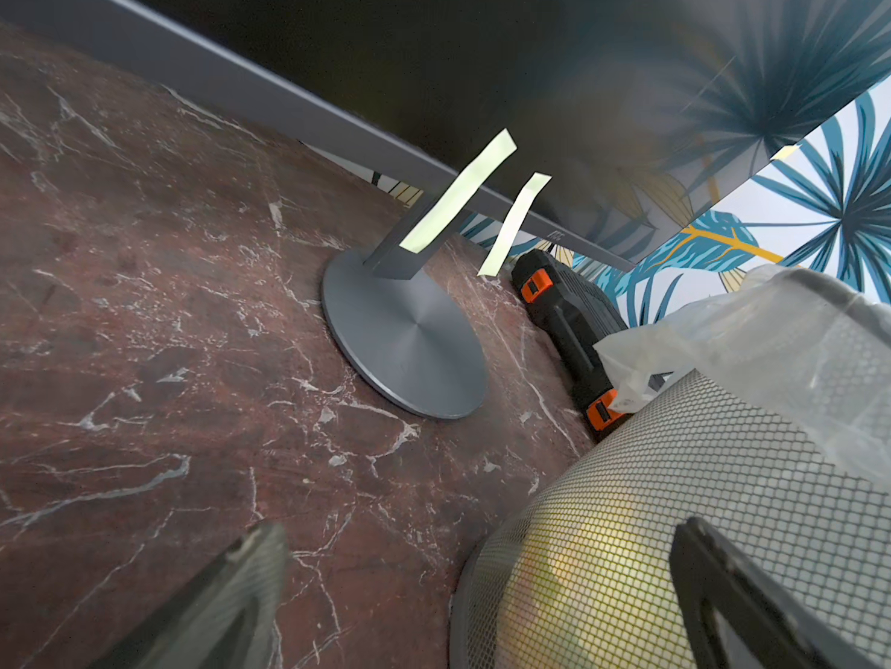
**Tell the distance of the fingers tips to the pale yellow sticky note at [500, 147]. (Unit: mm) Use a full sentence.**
The fingertips are 167 millimetres from the pale yellow sticky note at [500, 147].

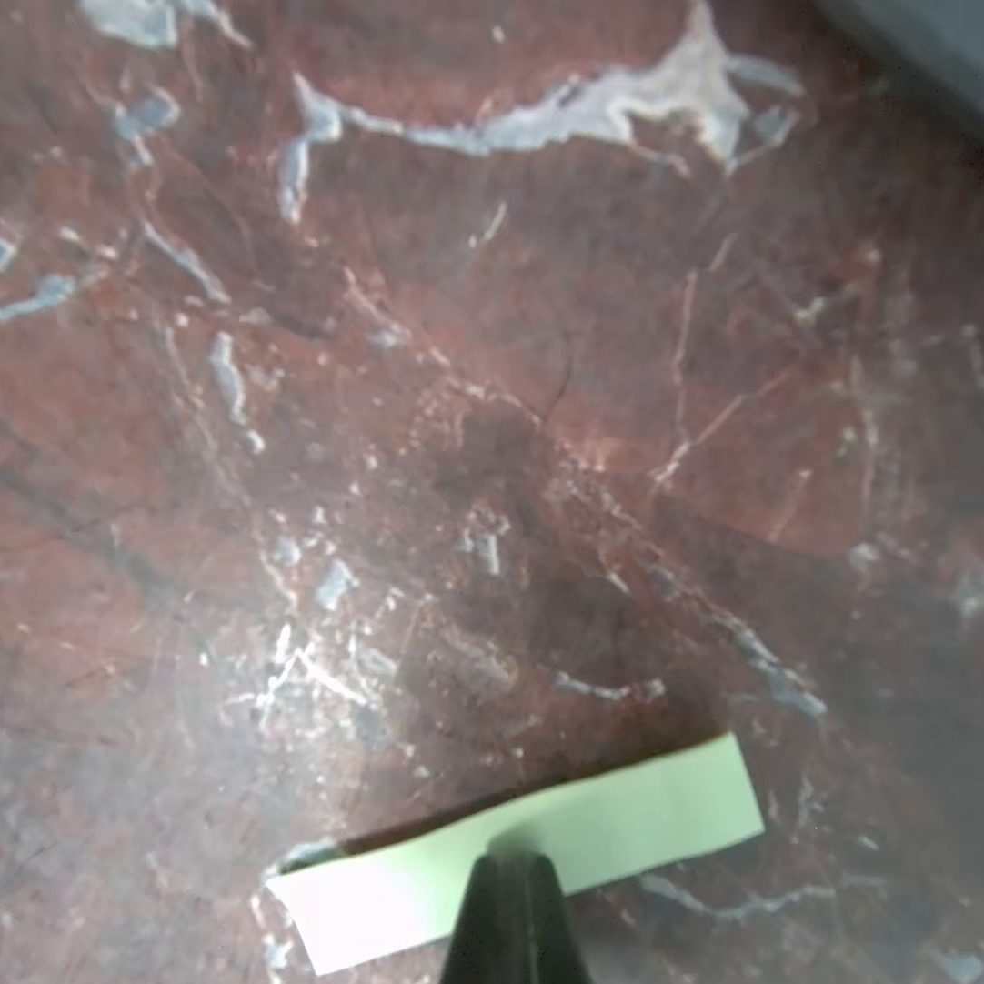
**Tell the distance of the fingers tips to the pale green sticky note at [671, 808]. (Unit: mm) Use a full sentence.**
The fingertips are 27 millimetres from the pale green sticky note.

